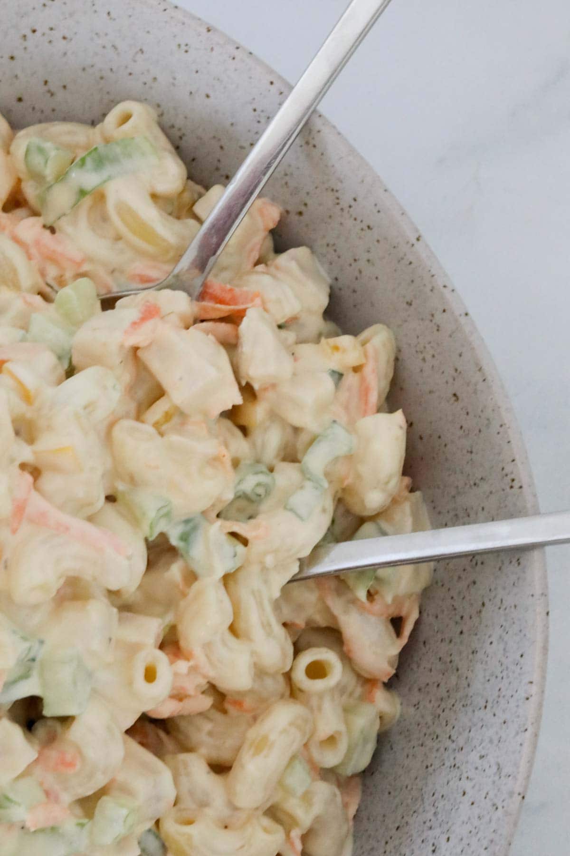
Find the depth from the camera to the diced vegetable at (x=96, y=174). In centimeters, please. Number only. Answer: 36.3
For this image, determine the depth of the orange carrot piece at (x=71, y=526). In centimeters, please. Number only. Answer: 31.9
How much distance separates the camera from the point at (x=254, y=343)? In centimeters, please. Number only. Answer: 34.5
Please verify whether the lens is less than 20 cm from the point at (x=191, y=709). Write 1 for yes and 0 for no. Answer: 0
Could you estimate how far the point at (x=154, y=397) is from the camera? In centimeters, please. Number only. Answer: 35.1
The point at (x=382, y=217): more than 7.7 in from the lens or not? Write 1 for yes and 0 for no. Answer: 1
